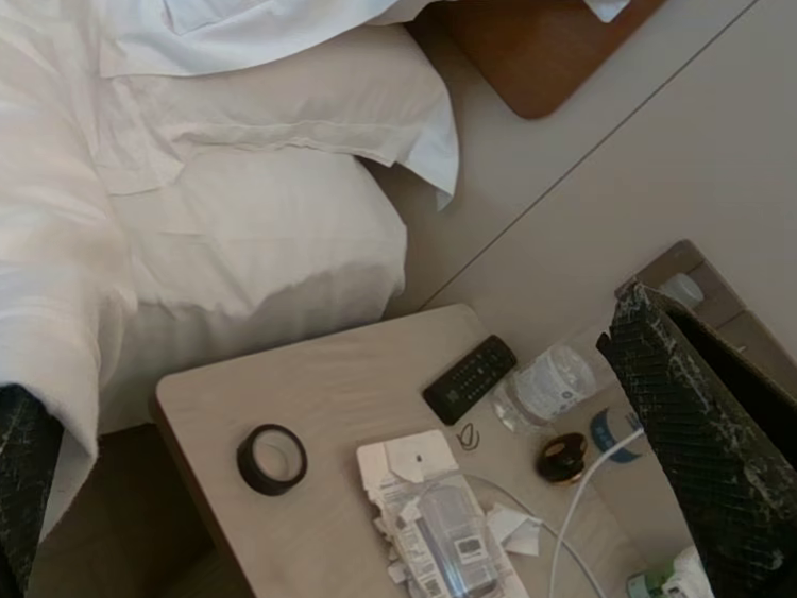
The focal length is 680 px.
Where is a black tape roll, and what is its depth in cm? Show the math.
Position in the image: (272, 439)
Endpoints: (248, 436), (296, 484)
Size in pixels = √((296 − 248)² + (484 − 436)²) = 68 px
Actual size ≈ 5.5 cm
Depth = focal length × actual size / size in pixels = 680 × 5.5 / 68 = 55.0 cm
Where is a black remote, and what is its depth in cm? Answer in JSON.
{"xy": [452, 394], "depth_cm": 73.2}
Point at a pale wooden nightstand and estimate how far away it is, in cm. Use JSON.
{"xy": [334, 386], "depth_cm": 66.1}
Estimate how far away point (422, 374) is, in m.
0.751
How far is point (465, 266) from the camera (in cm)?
87.6
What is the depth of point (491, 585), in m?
0.597
